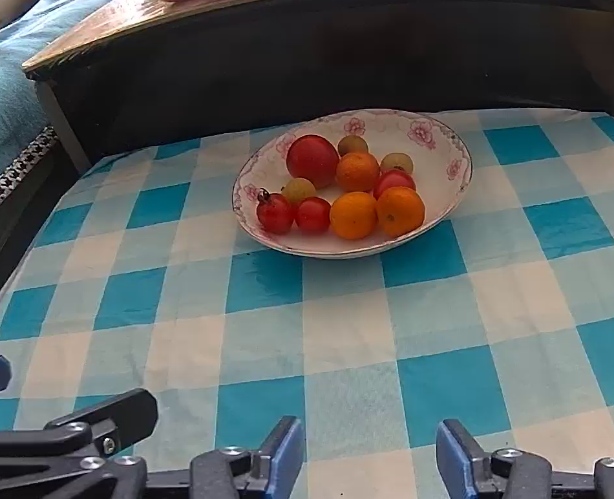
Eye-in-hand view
Prompt: For the floral bowl at [447, 152] and the spot at [505, 446], which is farther from the camera?
Response: It's the floral bowl at [447, 152].

Prompt: Which is nearer to the camera, would you say: the spot at [393, 293] or the spot at [237, 37]?
Response: The spot at [393, 293] is nearer.

Prompt: nearer the camera? the spot at [328, 300] or the spot at [518, 436]
Response: The spot at [518, 436] is closer to the camera.

Prompt: Measure the floral bowl at [447, 152] to the blue-checked cloth at [364, 321], straight line. Answer in centimetres.
Response: It comes to 15.4 centimetres.

Prompt: From where this photo was taken, how far away is the blue-checked cloth at [364, 321]? Answer in centimetres.
Response: The blue-checked cloth at [364, 321] sits about 29.2 centimetres away.

